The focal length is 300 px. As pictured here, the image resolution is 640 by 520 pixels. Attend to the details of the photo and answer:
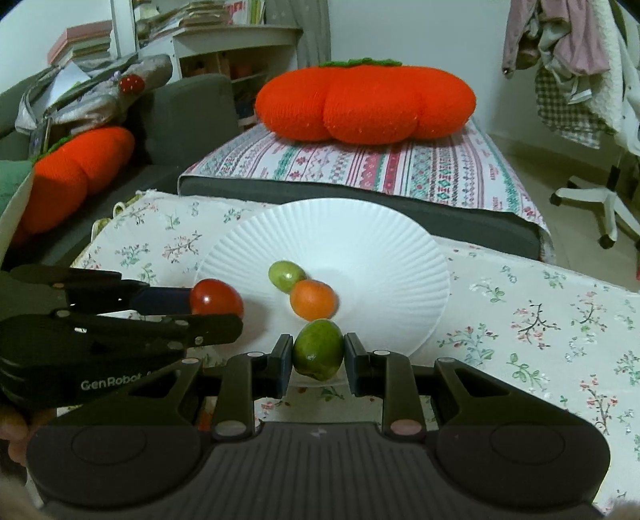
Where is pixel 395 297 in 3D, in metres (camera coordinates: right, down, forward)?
(0.065, 0.021, 0.243)

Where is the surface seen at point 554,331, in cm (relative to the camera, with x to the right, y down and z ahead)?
(22.9, 5.7, 21.7)

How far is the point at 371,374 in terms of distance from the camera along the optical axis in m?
0.099

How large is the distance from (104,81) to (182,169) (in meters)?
0.289

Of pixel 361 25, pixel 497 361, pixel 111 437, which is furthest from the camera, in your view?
pixel 361 25

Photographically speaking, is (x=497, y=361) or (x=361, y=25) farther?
(x=361, y=25)

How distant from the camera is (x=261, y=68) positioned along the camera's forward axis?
1562 mm

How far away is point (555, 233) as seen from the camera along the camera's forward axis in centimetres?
86.1

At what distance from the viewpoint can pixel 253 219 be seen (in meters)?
0.309

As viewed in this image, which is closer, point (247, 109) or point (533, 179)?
point (533, 179)

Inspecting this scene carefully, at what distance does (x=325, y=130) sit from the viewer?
1.247 feet

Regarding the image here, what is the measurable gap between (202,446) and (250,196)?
15.80 inches

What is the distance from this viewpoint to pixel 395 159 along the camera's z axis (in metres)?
0.372

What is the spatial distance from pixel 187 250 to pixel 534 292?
15.96 inches

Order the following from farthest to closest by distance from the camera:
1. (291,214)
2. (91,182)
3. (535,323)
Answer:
(91,182)
(291,214)
(535,323)

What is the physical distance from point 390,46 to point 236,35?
3.030ft

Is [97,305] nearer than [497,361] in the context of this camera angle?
Yes

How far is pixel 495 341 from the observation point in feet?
0.733

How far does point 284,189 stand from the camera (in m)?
0.396

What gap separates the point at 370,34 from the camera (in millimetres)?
1357

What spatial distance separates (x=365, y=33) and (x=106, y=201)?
1.759 metres

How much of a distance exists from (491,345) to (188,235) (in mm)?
368

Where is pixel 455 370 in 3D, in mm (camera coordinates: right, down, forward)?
(42, 30, 80)
